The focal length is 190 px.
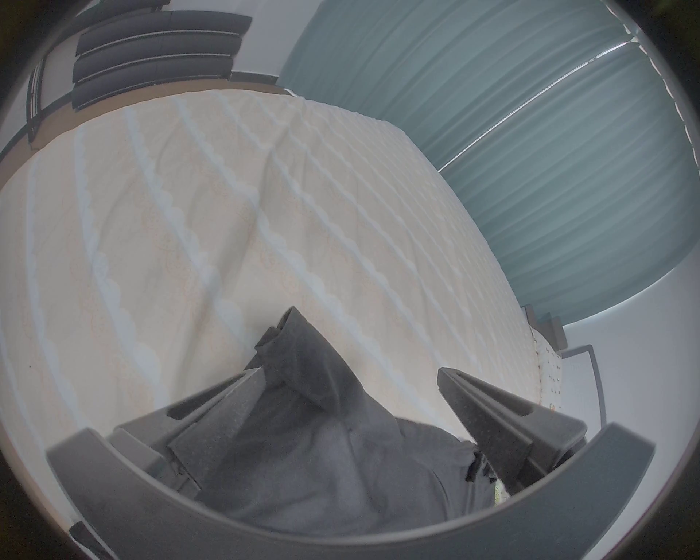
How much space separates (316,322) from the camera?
16.6cm

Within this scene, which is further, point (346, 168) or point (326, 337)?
point (346, 168)

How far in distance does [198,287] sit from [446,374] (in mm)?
169

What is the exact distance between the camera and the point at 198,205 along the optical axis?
0.140 meters

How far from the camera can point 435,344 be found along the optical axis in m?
0.257

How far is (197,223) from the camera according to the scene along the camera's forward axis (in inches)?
5.28

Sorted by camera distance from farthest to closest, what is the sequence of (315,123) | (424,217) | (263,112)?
1. (424,217)
2. (315,123)
3. (263,112)

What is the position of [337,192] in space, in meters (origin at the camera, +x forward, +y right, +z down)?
(0.263, -0.018, -0.127)

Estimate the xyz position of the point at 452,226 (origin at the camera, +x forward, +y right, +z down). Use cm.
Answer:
(55.1, 33.5, -16.9)

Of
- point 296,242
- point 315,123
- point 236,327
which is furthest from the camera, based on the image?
point 315,123

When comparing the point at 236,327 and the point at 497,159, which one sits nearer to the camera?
the point at 236,327

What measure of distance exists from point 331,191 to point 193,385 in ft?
0.874

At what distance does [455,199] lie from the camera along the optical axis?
0.800 meters

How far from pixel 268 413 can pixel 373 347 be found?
119 mm

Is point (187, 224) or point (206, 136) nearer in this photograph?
point (187, 224)

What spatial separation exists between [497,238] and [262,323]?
5.050 ft

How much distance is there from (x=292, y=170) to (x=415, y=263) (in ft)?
0.776

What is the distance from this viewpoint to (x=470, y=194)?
108.2cm

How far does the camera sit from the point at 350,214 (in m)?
0.259

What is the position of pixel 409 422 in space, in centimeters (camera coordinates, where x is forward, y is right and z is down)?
(17.3, 6.7, 15.8)

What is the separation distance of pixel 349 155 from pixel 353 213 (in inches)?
6.70

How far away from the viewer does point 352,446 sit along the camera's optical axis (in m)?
0.123

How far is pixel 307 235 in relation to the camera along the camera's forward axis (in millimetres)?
200
